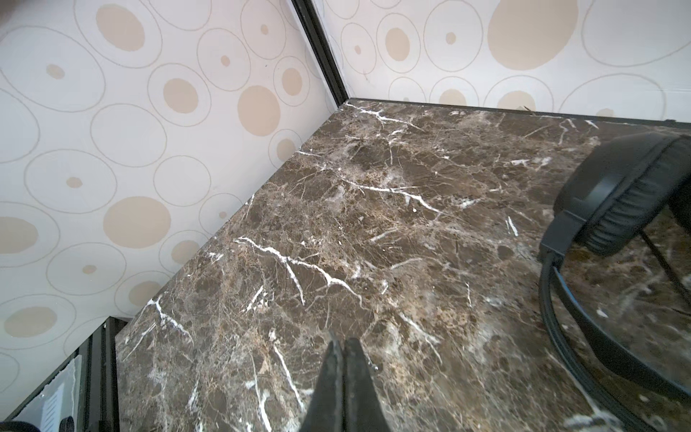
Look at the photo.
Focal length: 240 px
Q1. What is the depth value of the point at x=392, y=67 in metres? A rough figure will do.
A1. 0.53

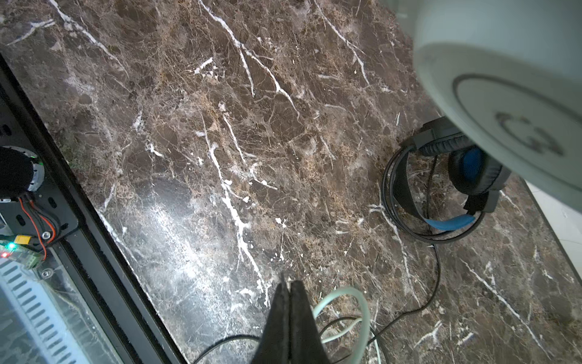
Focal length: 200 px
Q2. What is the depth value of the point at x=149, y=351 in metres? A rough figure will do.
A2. 0.29

